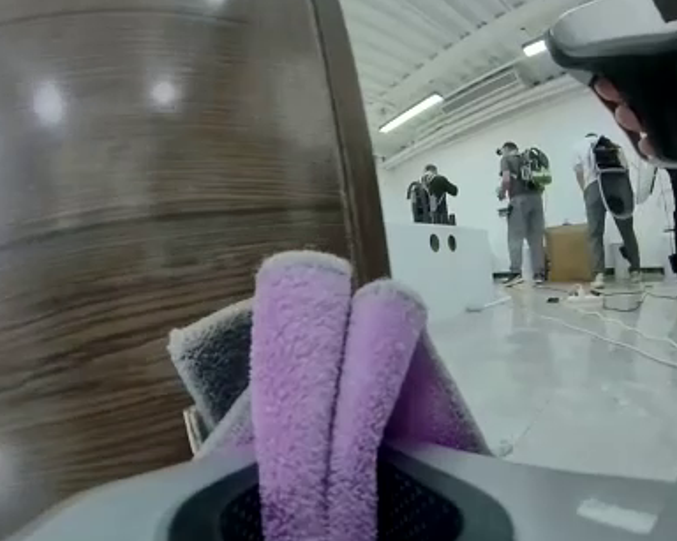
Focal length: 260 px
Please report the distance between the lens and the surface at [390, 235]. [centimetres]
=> ~133.9 cm.
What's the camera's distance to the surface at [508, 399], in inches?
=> ~22.5 in.
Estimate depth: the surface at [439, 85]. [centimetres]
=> ~346.1 cm.
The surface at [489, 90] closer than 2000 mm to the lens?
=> Nope.
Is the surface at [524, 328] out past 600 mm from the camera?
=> Yep.
